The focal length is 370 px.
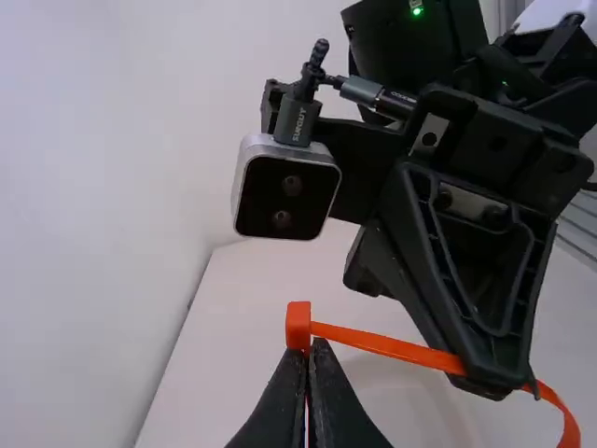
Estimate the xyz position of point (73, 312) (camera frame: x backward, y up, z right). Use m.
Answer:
(-0.450, -0.105, -0.291)

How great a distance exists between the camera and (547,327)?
45.7 centimetres

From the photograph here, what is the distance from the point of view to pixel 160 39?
2.450 feet

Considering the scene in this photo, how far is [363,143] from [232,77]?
0.705m

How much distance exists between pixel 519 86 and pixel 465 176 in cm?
10.3

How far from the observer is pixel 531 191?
142 millimetres

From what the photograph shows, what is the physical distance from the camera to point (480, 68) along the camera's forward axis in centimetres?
21.4

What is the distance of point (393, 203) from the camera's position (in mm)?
144

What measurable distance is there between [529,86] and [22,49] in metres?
0.606

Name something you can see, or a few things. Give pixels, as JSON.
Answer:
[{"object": "cable tie", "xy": [373, 343]}]

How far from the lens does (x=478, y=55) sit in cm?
21.2

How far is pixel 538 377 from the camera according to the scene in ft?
1.313

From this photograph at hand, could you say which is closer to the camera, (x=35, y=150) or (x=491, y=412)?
(x=491, y=412)

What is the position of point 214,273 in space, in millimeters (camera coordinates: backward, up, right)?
(-837, -106, -212)

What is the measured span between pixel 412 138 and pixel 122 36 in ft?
2.630

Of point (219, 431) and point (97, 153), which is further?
point (97, 153)

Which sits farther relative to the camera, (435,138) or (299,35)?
(299,35)

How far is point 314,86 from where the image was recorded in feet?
0.477
